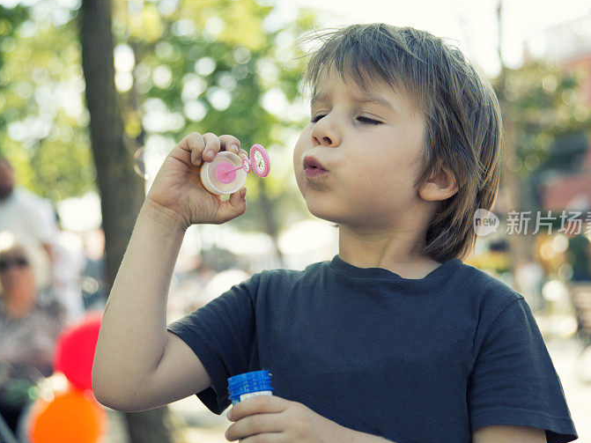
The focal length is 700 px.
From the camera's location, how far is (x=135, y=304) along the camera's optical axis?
1.29 m

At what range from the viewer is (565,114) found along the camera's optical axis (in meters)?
13.2

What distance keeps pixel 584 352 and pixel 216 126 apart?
7.48 metres

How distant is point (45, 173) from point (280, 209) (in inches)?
1053

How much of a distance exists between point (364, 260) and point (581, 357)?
252 inches

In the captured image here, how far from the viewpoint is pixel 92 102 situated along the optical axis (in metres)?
4.43

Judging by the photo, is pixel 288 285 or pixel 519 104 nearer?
pixel 288 285

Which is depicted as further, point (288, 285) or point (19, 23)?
point (19, 23)

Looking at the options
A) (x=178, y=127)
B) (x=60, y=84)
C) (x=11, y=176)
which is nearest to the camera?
(x=11, y=176)

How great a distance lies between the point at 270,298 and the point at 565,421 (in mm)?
617

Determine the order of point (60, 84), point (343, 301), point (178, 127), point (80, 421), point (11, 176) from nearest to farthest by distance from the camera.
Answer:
point (343, 301)
point (80, 421)
point (11, 176)
point (178, 127)
point (60, 84)

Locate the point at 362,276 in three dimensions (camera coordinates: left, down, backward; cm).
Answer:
(-13, 11, -138)

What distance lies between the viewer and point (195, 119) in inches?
495

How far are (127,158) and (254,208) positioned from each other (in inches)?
1410

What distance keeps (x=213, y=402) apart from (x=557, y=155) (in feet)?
102

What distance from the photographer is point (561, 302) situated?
1266 centimetres

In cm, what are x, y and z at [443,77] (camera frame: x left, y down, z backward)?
(-30, -29, -140)

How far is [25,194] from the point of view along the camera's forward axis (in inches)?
251

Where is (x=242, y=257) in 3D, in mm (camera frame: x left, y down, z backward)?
(3199, 2189, -42331)

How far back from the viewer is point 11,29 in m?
8.56

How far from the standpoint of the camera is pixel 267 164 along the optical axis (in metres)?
1.37

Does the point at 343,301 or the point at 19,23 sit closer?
the point at 343,301

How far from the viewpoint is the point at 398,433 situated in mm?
1242
